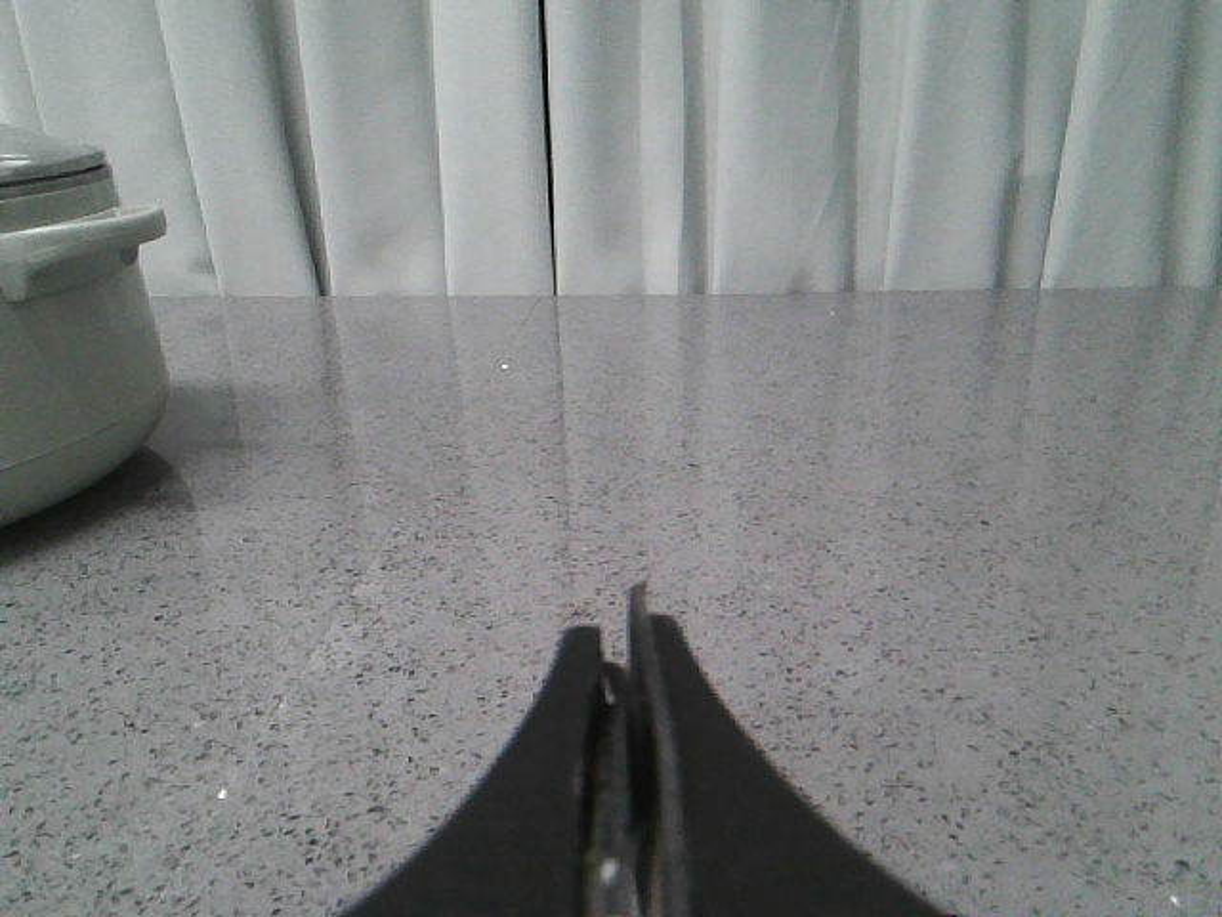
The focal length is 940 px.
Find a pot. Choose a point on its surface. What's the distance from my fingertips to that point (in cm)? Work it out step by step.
Where the fingertips would meet: at (629, 694), depth: about 11.7 cm
Pot: at (67, 342), depth: about 37.1 cm
Ahead = object depth - fingertip depth = 37.1 - 11.7 = 25.4 cm
Right of the fingertips: about -21.3 cm
Down from the fingertips: about -6.8 cm
Distance = sqrt(ahead^2 + right^2 + down^2) = sqrt(25.4^2 + (-21.3)^2 + (-6.8)^2) = 33.8 cm
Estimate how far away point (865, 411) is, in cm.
50.2
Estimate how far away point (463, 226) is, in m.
0.762
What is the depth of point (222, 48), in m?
0.712
